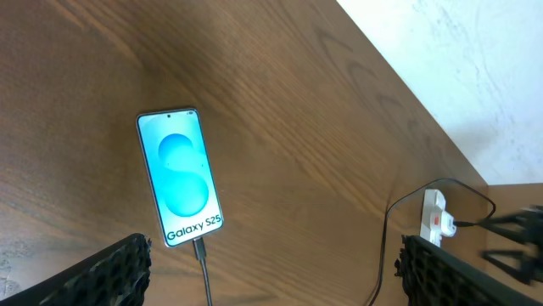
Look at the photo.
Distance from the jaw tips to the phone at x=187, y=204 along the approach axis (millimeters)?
Estimated 182 mm.
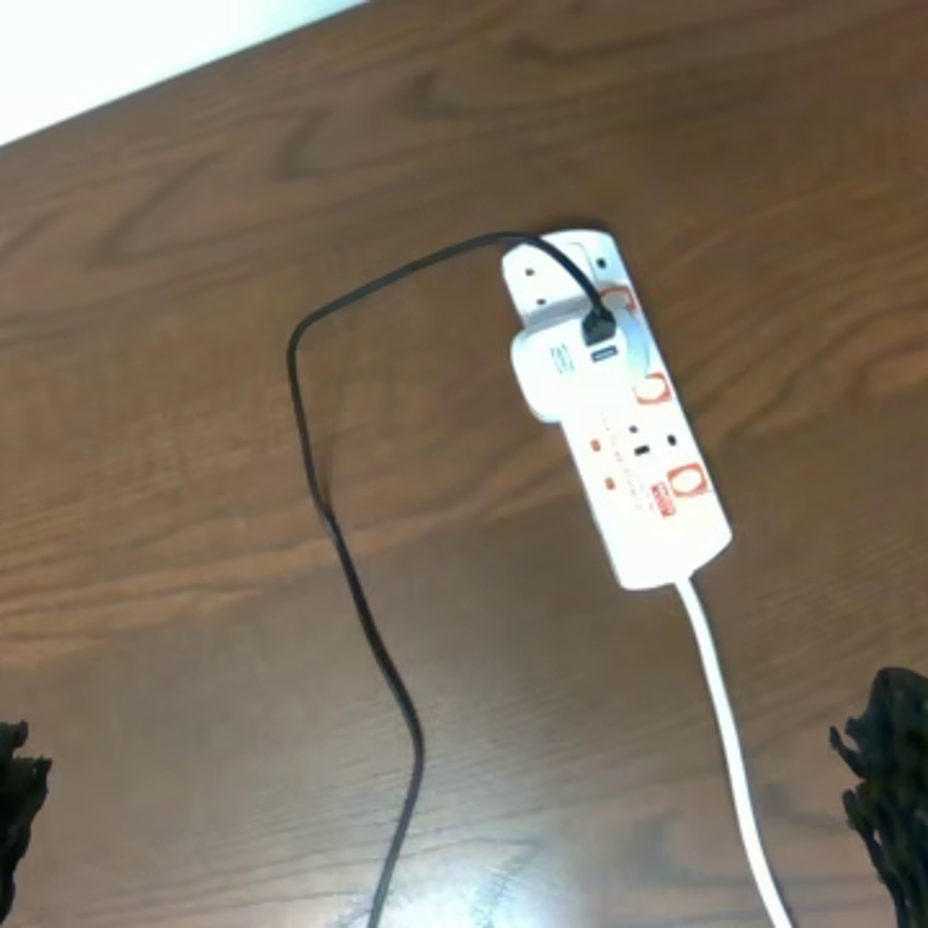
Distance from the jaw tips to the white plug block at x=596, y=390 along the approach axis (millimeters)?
Estimated 342 mm.
